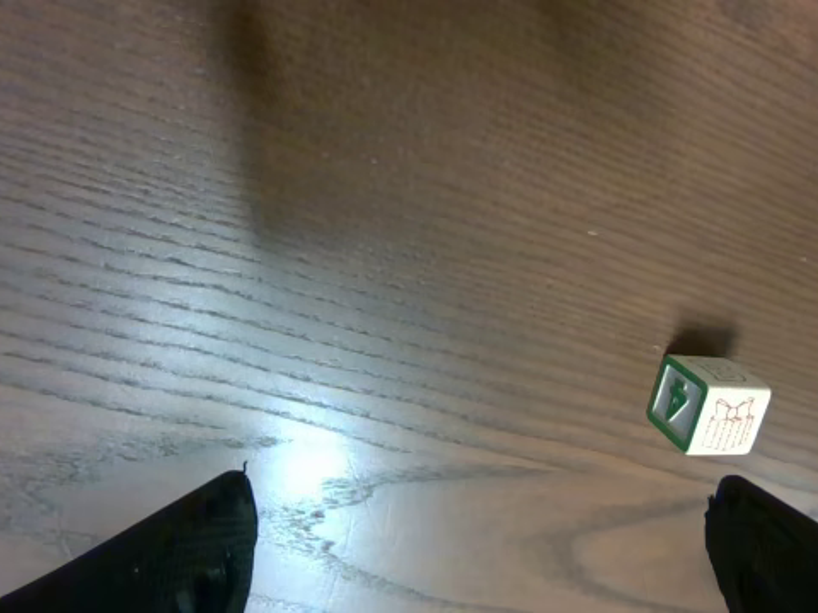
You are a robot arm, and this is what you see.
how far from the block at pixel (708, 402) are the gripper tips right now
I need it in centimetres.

About 13.5 cm straight-line.

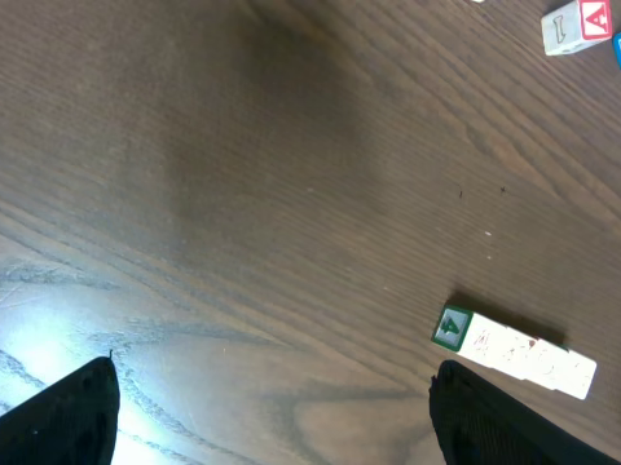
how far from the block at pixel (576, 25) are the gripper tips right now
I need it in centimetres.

About 34.7 cm straight-line.

